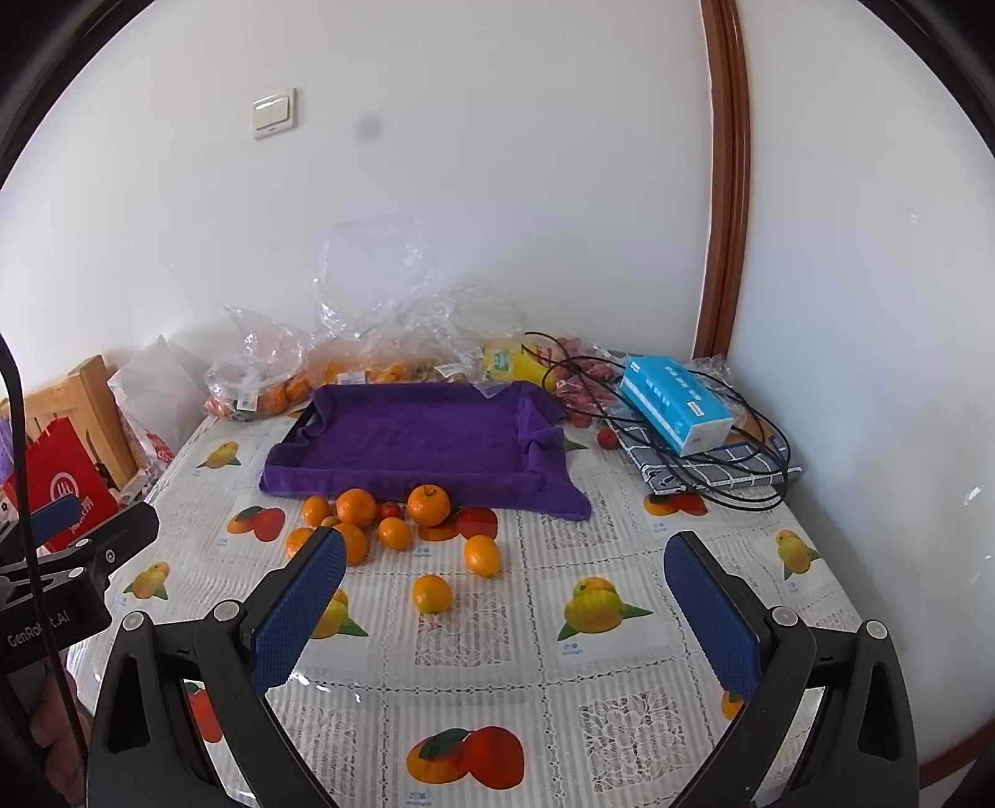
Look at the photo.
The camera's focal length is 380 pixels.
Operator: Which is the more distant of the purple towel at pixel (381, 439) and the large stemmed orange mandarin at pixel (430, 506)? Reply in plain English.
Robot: Of the purple towel at pixel (381, 439) and the large stemmed orange mandarin at pixel (430, 506), the camera is farther from the purple towel.
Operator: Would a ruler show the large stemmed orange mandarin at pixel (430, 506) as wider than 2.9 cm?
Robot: Yes.
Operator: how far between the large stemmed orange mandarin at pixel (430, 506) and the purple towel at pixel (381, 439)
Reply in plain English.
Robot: Measured point to point, the large stemmed orange mandarin at pixel (430, 506) and the purple towel at pixel (381, 439) are 17.5 cm apart.
